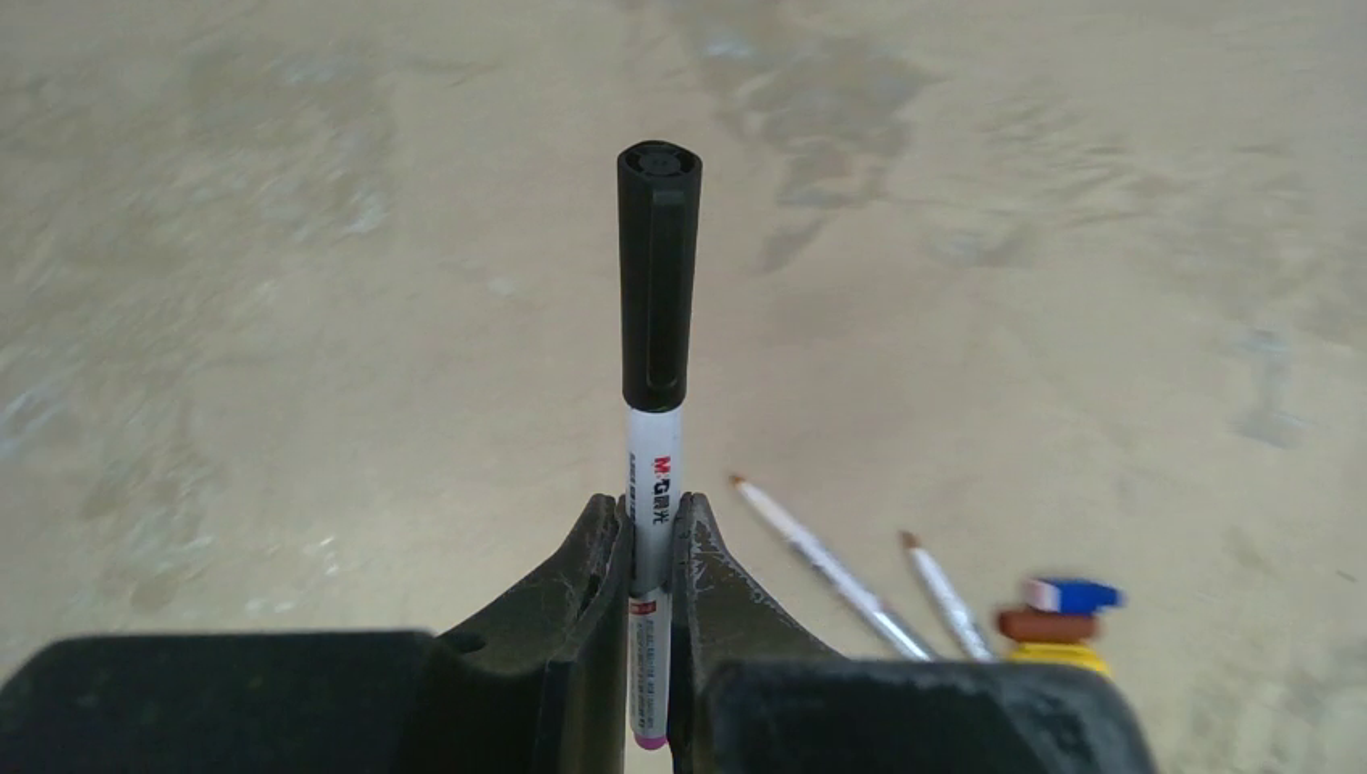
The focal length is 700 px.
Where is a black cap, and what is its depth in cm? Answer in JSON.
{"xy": [656, 168], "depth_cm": 9.6}
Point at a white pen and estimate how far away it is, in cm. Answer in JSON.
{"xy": [880, 620], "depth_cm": 28.4}
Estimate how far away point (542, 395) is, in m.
0.271
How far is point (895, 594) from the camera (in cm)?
28.9
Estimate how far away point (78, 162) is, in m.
0.251
